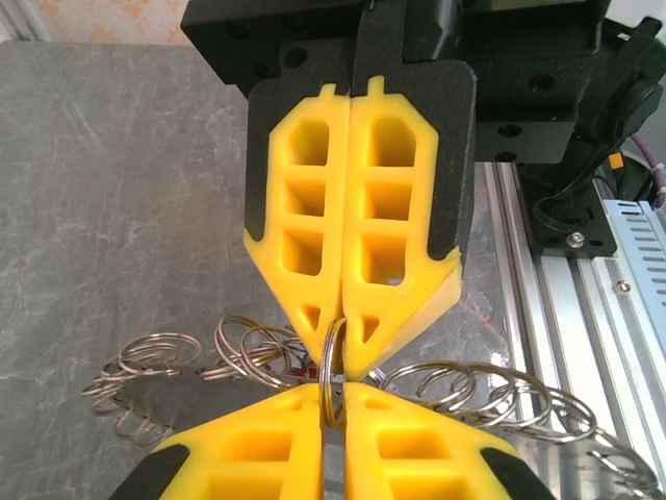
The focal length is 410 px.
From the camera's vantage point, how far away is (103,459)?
266 millimetres

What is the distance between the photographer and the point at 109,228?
1.276ft

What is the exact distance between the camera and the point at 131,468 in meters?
0.26

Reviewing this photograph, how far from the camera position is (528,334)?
0.31 metres

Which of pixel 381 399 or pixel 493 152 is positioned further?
pixel 493 152

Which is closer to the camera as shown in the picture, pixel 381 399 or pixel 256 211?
pixel 381 399

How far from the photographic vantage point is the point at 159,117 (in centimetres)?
49.6

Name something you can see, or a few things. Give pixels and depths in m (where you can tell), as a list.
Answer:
- aluminium rail [582,313]: 0.320 m
- keyring [447,379]

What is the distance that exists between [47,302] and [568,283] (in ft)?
1.43

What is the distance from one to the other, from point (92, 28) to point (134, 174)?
418 millimetres

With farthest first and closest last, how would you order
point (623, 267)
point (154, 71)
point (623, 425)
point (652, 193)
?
point (154, 71) > point (652, 193) > point (623, 267) > point (623, 425)

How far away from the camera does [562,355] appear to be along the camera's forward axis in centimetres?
30.0

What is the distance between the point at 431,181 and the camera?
0.273ft

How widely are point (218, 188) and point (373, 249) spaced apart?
0.35 m

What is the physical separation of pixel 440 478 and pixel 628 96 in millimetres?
333

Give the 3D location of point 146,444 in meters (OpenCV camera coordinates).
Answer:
(-0.121, 0.129, 0.271)

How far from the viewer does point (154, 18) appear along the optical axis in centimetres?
64.9

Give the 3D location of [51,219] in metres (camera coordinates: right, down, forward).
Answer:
(-0.272, -0.031, 0.399)
